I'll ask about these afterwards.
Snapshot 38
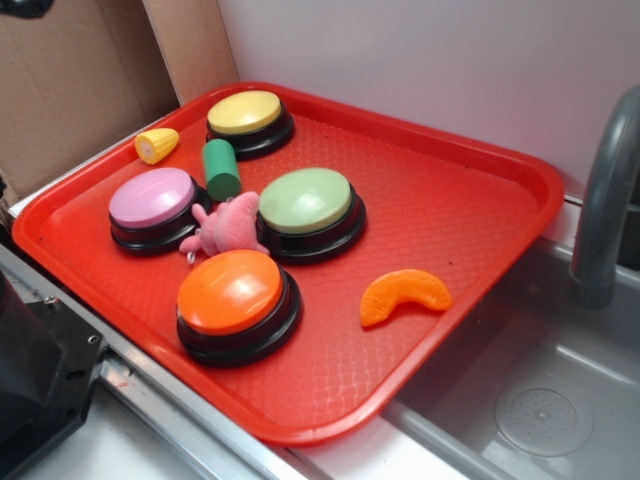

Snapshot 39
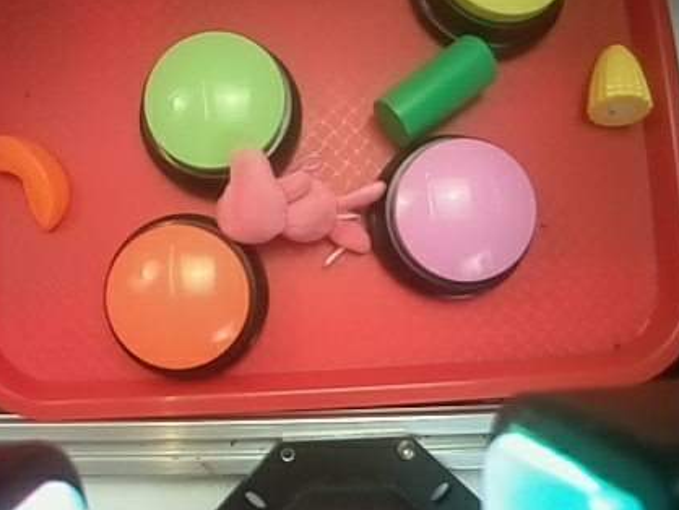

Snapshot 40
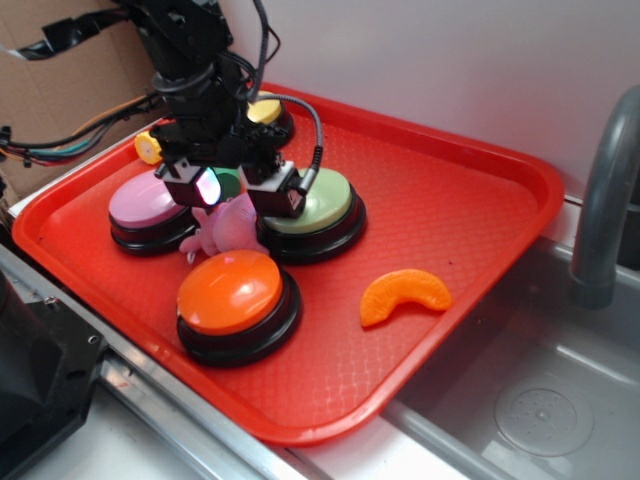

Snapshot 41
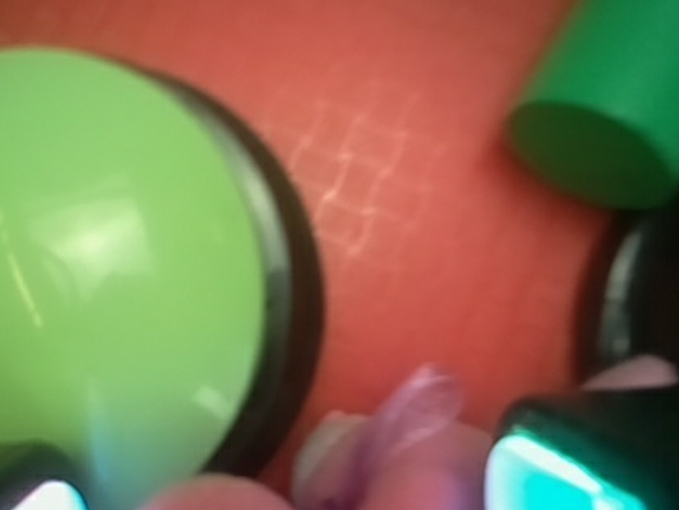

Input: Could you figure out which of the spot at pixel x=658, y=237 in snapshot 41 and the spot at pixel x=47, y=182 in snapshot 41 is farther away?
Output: The spot at pixel x=658, y=237 in snapshot 41
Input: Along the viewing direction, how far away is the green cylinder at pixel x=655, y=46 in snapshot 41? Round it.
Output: 3 inches
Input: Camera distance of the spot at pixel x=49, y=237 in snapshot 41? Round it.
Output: 3 inches
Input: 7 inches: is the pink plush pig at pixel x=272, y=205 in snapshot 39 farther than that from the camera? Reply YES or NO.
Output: YES
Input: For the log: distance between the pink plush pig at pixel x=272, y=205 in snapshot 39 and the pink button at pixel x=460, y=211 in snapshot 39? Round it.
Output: 4 inches
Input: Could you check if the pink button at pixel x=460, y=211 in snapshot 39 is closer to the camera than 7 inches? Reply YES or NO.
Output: NO
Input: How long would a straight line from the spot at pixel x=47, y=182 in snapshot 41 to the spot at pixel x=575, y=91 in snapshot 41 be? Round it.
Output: 3 inches
